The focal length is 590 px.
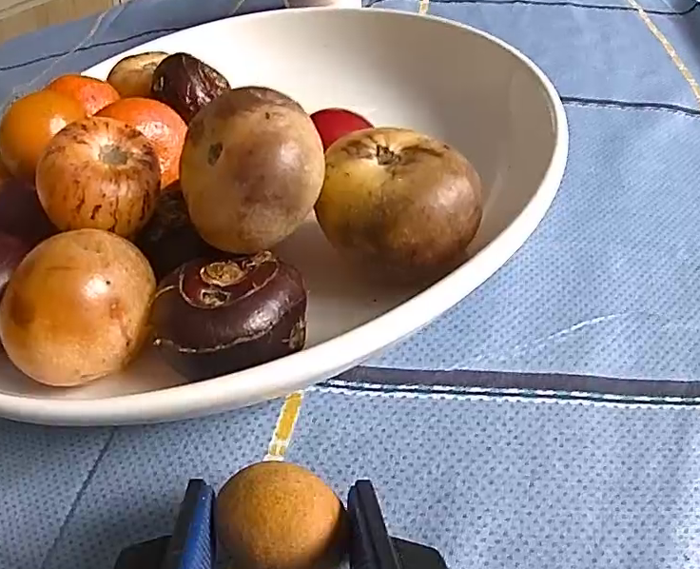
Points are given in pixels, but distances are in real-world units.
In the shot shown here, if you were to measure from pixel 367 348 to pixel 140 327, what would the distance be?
0.062 metres

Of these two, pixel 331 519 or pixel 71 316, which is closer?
pixel 331 519

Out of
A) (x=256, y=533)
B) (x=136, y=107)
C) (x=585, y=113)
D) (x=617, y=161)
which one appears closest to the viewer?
(x=256, y=533)

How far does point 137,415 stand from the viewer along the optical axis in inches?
4.44

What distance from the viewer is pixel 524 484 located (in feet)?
0.420

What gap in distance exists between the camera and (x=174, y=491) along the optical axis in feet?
0.447

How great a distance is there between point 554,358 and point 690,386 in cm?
4.1

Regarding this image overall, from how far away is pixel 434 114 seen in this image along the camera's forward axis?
240mm

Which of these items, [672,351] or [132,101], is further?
[132,101]

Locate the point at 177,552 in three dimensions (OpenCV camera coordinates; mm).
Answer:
(-28, 44, 87)

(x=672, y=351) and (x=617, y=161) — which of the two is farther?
(x=617, y=161)

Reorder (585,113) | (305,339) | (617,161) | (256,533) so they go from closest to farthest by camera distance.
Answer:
(256,533)
(305,339)
(617,161)
(585,113)

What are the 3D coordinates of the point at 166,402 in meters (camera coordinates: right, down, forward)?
(-0.037, 0.023, 0.112)

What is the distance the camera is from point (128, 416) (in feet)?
0.370

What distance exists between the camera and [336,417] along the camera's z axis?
0.149 m

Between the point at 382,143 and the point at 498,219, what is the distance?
0.121 feet

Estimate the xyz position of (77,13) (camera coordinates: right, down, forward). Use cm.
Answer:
(-60.2, -64.5, 114.6)

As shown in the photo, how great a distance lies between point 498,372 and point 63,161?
13.5cm

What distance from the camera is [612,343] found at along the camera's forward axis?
155 mm

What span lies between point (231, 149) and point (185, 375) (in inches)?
2.24

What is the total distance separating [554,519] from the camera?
0.396 ft

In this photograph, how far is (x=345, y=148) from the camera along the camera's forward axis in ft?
0.507

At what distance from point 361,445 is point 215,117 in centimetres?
9.2
